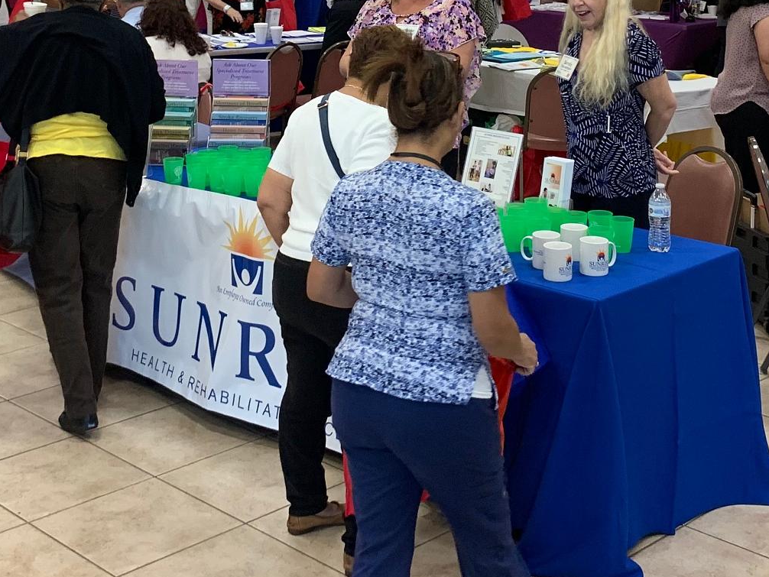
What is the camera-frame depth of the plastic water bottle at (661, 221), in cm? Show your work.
Edges: (659, 182), (658, 252)
True size across the view ≈ 19.0 cm
Size in the image = √((659 − 658)² + (252 − 182)²) = 70 px
Focal length ≈ 1410 px
Depth = focal length × true size ÷ size in the image = 1410 × 19.0 ÷ 70 = 382.7 cm
